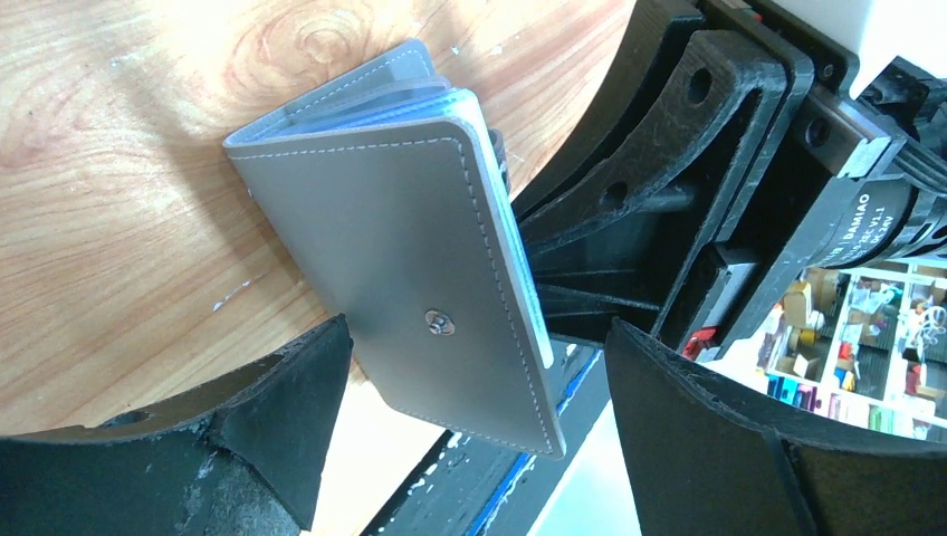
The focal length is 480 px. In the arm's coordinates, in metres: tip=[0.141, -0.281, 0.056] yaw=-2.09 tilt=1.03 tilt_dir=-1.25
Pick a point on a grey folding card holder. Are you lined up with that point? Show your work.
Grey folding card holder: pixel (366, 164)
Where the gripper would land if it went straight down: (378, 299)
Gap right in the image ≈ -0.043 m
Gap up in the image ≈ 0.049 m
Image right, in the arm's axes = (cos(yaw), sin(yaw)) = (cos(-2.09), sin(-2.09)) = (-0.496, -0.868)
Image up, in the arm's axes = (-sin(yaw), cos(yaw)) = (0.868, -0.496)
Move = gap right * image right + gap up * image up = -0.043 * (-0.496, -0.868) + 0.049 * (0.868, -0.496) = (0.064, 0.013) m
New position = tip + move = (0.141, -0.281) + (0.064, 0.013) = (0.205, -0.268) m
Length of the move = sqrt(0.064^2 + 0.013^2) = 0.065 m
Lined up (within 0.02 m)? 0.065 >= 0.02, so no
